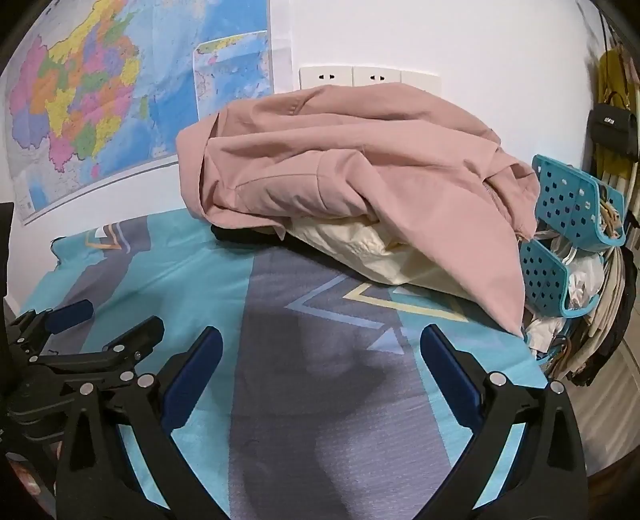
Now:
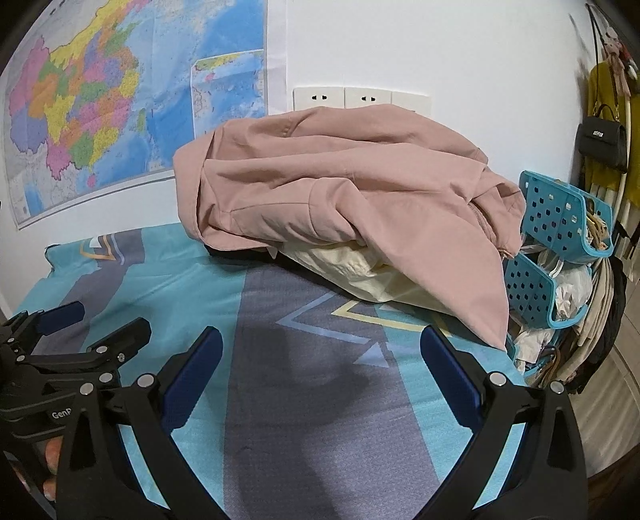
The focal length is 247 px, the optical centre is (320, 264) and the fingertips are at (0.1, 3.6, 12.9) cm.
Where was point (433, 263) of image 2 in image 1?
[449, 242]
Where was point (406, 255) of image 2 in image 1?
[420, 229]
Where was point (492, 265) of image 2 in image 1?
[508, 245]
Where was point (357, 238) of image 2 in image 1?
[368, 212]
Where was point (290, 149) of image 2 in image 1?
[297, 126]
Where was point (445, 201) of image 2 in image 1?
[459, 178]
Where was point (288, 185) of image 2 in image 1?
[295, 158]
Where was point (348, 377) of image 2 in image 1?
[361, 365]
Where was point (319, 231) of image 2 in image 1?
[328, 204]
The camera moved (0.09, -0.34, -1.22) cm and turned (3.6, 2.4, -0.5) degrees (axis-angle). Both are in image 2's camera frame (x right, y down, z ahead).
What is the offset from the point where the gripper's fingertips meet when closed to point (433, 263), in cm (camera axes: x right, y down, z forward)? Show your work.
Same point in image 1: (449, 242)
Lens distortion: too large to triangulate
Depth ≈ 20.9 cm
Right of the camera ≈ 10.2 cm
Down from the camera ≈ -0.1 cm
From the fingertips = (right, down, depth) - fingertips = (10.2, -0.1, 20.9) - (0.1, 3.6, 12.9) = (10.1, -3.7, 8.0) cm
Between the fingers? no
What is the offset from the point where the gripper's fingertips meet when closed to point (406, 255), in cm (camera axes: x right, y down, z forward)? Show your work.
Same point in image 1: (420, 229)
Lens distortion: small
Without the rotation = (420, 229) rotated by (-3.6, -2.4, 0.5) degrees = (408, 246)
Shift in y = 246 - 255 = -9 px, too small to triangulate
Depth ≈ 21.1 cm
Right of the camera ≈ 7.6 cm
Down from the camera ≈ -0.8 cm
From the fingertips = (right, down, depth) - fingertips = (7.6, -0.8, 21.1) - (0.1, 3.6, 12.9) = (7.5, -4.4, 8.2) cm
Between the fingers? no
